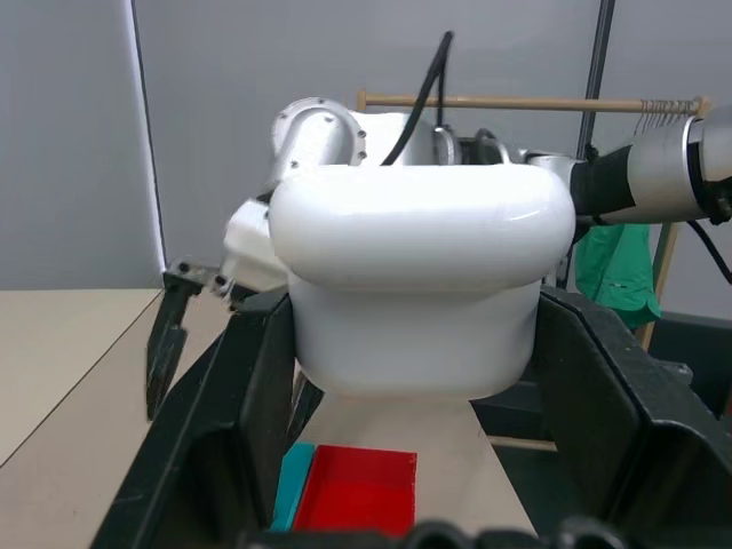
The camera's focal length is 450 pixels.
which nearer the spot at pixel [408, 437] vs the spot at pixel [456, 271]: the spot at pixel [456, 271]
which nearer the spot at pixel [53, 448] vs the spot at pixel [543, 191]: the spot at pixel [543, 191]
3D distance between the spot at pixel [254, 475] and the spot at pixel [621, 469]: 2.1 inches
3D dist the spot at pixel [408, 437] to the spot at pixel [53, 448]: 10.8 inches
